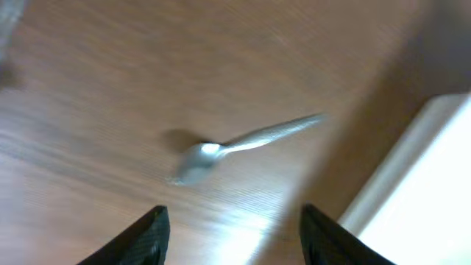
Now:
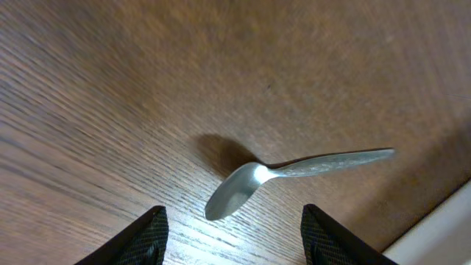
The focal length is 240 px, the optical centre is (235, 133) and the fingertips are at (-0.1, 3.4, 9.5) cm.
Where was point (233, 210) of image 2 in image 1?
[199, 178]
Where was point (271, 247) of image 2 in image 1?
[248, 209]
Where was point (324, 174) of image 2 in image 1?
[269, 143]
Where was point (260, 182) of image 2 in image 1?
[216, 157]
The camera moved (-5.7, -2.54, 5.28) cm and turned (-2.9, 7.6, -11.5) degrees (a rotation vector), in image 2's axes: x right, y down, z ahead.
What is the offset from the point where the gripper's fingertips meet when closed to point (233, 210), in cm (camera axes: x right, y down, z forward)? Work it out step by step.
In image 1: (199, 178)
Lens distortion: small
Corrected for the turn = (199, 178) rotated by (2.9, -7.6, 11.5) degrees = (159, 155)
Shift in x = 159 - 233 = -74 px
Pixels from centre = 159 - 235 = -76 px
Depth = (focal length * move right - pixels from centre * move ahead) / shift = (240 * (-5.7) - (-76) * 5.28) / (-74) = (-1368 - (-401.28)) / (-74) = -966.72 / (-74) = 13.1 cm
Right of the camera = (x - centre x) * depth / focal length = (233 - 235) * 13.1 / 240 = -0.1 cm
Down from the camera = (y - centre y) * depth / focal length = (210 - 133) * 13.1 / 240 = 4.2 cm
Offset = (right, down, depth) - fingertips = (-0.1, 4.2, 13.1) - (-0.1, 3.4, 9.5) = (0.0, 0.8, 3.6) cm
Between the fingers? no
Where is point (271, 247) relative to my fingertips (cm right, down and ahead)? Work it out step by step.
In image 1: (248, 209)
Lens distortion: small
Corrected for the turn = (248, 209) rotated by (2.9, -7.6, 11.5) degrees = (202, 194)
Shift in x = 202 - 271 = -69 px
Pixels from centre = 202 - 235 = -33 px
Depth = (focal length * move right - pixels from centre * move ahead) / shift = (240 * (-5.7) - (-33) * 5.28) / (-69) = (-1368 - (-174.24)) / (-69) = -1193.76 / (-69) = 17.3 cm
Right of the camera = (x - centre x) * depth / focal length = (271 - 235) * 17.3 / 240 = 2.6 cm
Down from the camera = (y - centre y) * depth / focal length = (247 - 133) * 17.3 / 240 = 8.2 cm
Offset = (right, down, depth) - fingertips = (2.6, 8.2, 17.3) - (-0.1, 3.4, 9.5) = (2.7, 4.8, 7.8) cm
Between the fingers? no
